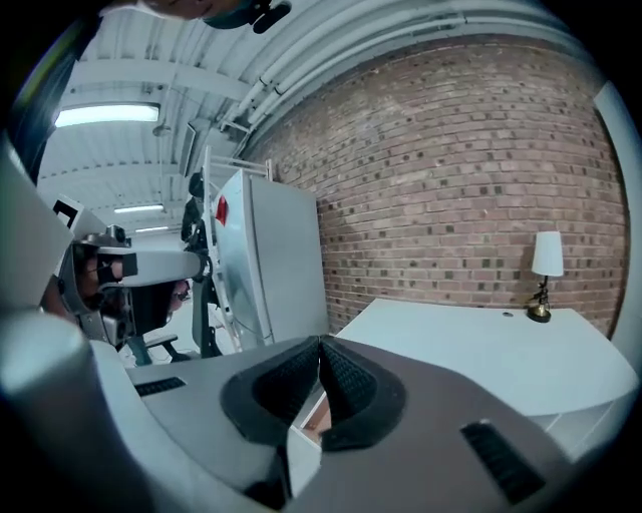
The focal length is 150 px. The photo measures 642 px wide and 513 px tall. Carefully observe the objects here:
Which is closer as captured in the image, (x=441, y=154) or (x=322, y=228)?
(x=441, y=154)

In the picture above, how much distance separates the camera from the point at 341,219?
1.000 metres

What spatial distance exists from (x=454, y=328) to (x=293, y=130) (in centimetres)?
181.2

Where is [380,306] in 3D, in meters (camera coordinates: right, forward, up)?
(0.336, 0.806, -0.271)

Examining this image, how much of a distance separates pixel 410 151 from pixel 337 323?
126.6 cm

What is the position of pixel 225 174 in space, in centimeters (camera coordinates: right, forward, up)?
(-85.4, 110.3, 74.4)

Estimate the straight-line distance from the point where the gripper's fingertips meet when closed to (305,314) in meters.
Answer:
0.891

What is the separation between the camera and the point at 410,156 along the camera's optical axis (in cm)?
66.0

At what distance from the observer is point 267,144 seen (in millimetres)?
1396

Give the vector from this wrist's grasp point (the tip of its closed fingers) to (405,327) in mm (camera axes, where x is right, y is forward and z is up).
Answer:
(374, 469, -246)

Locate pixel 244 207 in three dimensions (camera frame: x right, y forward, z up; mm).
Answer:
(-348, 617, 229)

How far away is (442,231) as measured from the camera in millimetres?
639

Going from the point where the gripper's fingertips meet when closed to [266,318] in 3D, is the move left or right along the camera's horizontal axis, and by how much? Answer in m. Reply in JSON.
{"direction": "left", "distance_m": 0.270}

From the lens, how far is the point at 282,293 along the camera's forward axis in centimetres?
79.1

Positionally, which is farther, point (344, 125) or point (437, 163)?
point (344, 125)

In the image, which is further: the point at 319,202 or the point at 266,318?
the point at 319,202

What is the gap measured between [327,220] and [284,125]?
114.9 centimetres

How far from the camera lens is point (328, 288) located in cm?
115.9

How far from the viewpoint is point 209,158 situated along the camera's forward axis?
860mm

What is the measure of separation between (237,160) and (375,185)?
44.93 inches

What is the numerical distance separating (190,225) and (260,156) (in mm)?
1249

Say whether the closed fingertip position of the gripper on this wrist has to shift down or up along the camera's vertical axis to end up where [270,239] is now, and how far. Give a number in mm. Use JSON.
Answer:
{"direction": "up", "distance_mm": 147}

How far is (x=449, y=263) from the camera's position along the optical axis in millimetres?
635

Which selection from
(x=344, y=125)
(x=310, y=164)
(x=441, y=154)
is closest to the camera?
(x=441, y=154)

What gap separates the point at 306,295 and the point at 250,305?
358 mm

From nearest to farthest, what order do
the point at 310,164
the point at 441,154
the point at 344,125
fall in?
1. the point at 441,154
2. the point at 344,125
3. the point at 310,164

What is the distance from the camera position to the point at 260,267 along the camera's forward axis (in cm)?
68.9
